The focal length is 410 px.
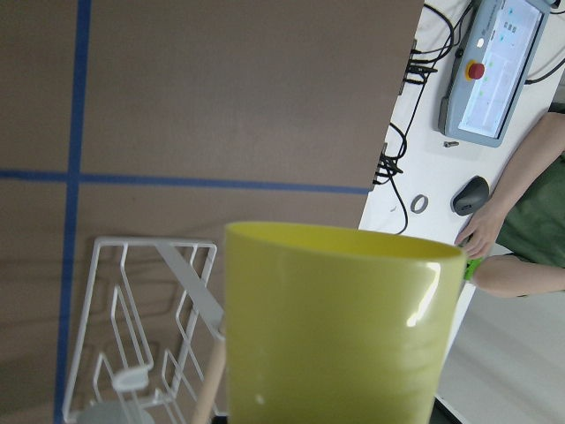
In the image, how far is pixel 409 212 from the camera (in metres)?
0.862

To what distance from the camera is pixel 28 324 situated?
40.1 cm

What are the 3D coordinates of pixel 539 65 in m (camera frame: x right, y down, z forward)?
(0.581, -0.328, 0.921)

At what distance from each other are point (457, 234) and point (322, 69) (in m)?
0.694

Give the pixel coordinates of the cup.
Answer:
(341,327)

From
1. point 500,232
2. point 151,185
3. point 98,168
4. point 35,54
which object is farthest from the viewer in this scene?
point 500,232

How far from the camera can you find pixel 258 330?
12.0cm

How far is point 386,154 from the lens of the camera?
2.378 ft

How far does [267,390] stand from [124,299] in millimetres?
371

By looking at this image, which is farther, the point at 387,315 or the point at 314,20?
the point at 314,20

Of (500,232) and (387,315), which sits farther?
(500,232)

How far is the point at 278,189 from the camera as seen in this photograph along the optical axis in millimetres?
513

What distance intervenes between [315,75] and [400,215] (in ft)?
1.500

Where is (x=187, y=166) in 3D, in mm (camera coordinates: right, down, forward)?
(-102, -47, 432)

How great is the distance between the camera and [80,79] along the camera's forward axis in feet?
1.140

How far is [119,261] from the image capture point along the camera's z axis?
16.86 inches

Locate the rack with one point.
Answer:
(133,353)

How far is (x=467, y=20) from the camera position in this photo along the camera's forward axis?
0.736 meters

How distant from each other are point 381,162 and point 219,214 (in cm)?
32.5
